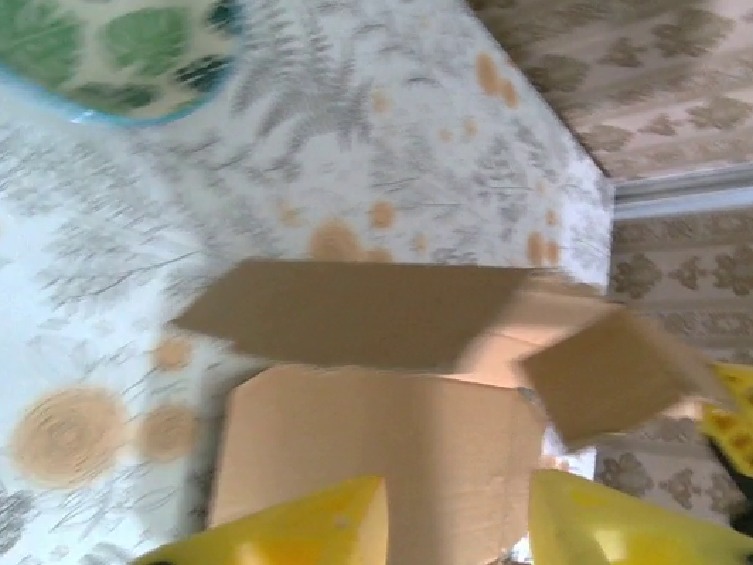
**Question:** If this image were displayed normally, would the part of the leaf-patterned bowl at x=115, y=37 show up on the right or left half?
**Answer:** Left

**Question:** If an object sitting exactly at the photo's centre swapped places with the leaf-patterned bowl at x=115, y=37, which way would the leaf-patterned bowl at x=115, y=37 move, right or left?
**Answer:** Right

